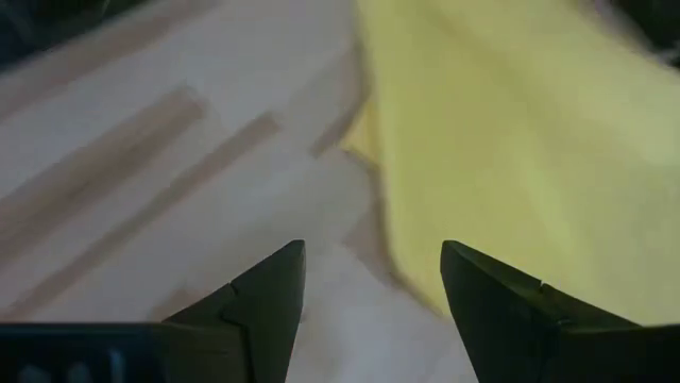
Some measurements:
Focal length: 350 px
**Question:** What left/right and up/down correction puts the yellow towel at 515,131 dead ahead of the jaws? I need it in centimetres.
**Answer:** right by 12.3, up by 0.8

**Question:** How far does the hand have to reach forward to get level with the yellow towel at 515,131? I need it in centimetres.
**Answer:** 16.9

